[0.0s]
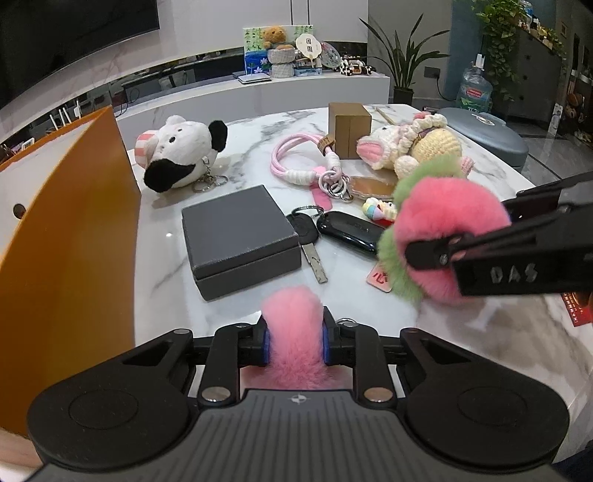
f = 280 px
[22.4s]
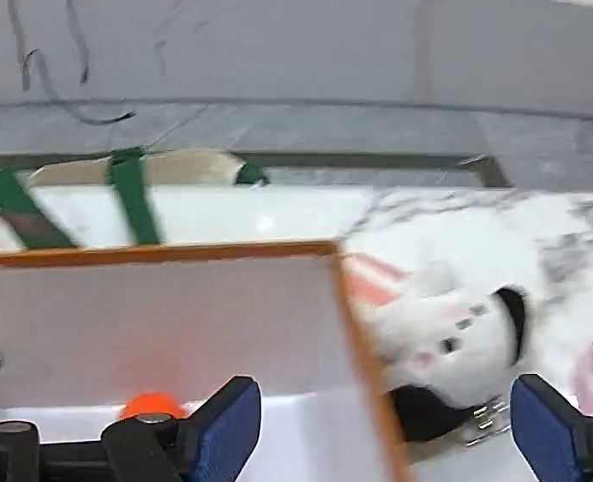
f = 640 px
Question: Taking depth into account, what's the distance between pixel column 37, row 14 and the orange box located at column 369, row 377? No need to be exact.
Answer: Best guess: 125 cm.

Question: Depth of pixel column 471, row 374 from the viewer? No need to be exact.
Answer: Pixel column 471, row 374 sits about 31 cm away.

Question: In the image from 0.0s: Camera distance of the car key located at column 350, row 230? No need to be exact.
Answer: Approximately 21 cm.

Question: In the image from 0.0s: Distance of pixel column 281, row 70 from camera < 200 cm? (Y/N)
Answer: Y

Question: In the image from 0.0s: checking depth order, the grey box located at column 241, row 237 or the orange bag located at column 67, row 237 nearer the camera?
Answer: Closer: the orange bag

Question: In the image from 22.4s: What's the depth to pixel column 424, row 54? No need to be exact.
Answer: The camera is 136 cm from pixel column 424, row 54.

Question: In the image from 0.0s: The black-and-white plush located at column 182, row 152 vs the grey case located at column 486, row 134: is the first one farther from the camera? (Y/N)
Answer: N

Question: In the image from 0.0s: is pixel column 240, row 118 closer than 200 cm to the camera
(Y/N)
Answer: Y

